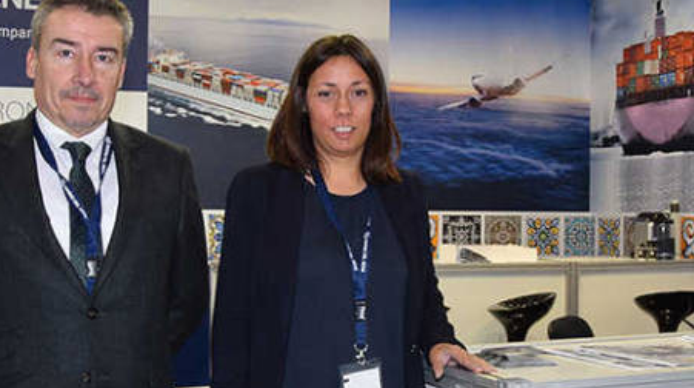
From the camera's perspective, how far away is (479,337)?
18.6 ft

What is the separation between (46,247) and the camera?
1.61 metres

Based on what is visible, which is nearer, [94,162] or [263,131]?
[94,162]

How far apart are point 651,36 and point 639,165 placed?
3.24 feet

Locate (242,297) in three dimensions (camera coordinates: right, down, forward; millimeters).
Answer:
(-191, 192, 1787)

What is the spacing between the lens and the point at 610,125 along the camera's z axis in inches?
298

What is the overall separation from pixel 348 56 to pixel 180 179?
15.5 inches

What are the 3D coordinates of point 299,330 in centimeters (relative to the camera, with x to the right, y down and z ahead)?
(-9, 25, 180)

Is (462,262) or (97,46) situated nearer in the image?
(97,46)

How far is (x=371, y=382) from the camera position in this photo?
1.81m

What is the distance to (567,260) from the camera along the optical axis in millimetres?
5996

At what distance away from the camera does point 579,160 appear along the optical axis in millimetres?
7745

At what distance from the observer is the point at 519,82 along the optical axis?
24.9 ft

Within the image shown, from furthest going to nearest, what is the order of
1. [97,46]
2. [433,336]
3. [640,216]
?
[640,216] > [433,336] > [97,46]

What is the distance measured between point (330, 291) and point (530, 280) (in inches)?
162

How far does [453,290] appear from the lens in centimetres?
561

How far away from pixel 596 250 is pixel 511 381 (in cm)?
614

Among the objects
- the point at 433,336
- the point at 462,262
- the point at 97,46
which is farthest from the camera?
the point at 462,262

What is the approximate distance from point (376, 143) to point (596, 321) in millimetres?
4399

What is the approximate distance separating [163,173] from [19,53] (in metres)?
5.15

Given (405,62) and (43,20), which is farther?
(405,62)

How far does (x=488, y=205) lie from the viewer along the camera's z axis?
293 inches

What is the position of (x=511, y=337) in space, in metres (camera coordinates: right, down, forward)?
(0.93, 0.81, 5.32)
